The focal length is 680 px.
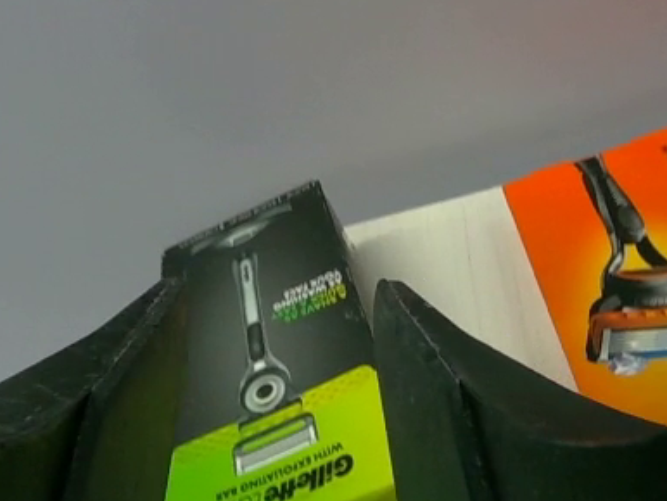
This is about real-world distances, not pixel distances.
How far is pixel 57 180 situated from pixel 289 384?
259 millimetres

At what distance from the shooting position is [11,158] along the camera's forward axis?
17.12 inches

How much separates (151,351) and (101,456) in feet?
0.10

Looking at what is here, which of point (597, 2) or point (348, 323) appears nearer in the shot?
point (348, 323)

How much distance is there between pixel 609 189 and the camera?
33.2 centimetres

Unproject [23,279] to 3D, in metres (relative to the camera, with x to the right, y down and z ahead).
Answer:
(-0.243, 0.023, 0.519)

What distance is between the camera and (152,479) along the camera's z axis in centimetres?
11.1

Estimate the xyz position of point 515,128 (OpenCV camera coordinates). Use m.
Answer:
(0.104, -0.070, 0.395)

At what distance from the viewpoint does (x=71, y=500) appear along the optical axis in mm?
71

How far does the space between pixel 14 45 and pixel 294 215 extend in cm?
19.5

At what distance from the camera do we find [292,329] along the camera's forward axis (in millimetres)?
298

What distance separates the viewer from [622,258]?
0.30 meters

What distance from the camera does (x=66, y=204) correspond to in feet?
1.51

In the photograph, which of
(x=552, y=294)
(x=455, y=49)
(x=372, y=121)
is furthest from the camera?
(x=372, y=121)

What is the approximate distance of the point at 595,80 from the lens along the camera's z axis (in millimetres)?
368

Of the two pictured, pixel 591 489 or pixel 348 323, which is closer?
pixel 591 489

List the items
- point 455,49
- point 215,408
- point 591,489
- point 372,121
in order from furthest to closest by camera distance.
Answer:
point 372,121 → point 455,49 → point 215,408 → point 591,489

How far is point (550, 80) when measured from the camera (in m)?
0.37

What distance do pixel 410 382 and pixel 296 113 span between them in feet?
1.03

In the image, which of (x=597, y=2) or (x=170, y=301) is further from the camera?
(x=597, y=2)

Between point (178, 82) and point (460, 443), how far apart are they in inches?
13.88

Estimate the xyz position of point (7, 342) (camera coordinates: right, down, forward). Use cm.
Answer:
(-28.4, 8.1, 57.9)

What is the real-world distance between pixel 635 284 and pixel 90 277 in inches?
14.99
